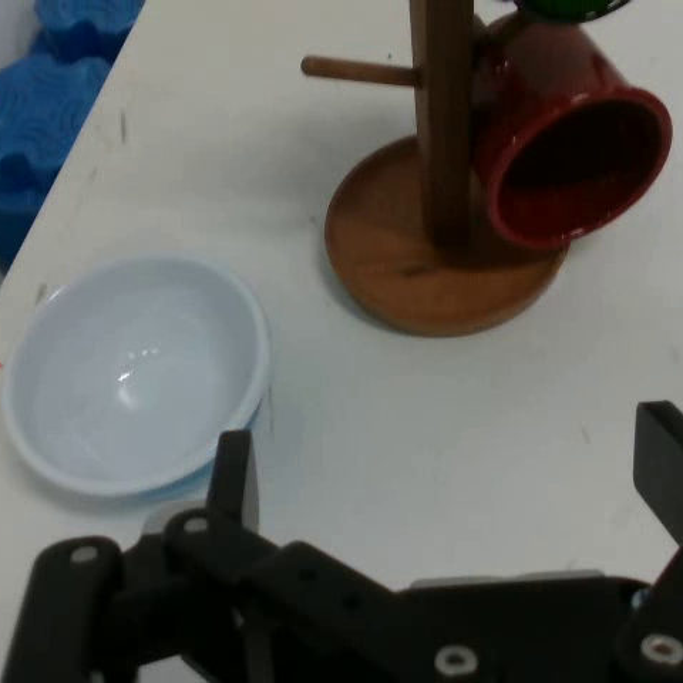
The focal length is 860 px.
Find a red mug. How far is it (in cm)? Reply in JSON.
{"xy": [571, 141], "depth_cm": 47.8}
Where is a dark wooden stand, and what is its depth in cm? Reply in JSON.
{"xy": [416, 252], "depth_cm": 51.0}
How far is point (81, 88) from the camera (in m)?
0.694
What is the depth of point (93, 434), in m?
0.483
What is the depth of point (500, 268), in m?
0.496
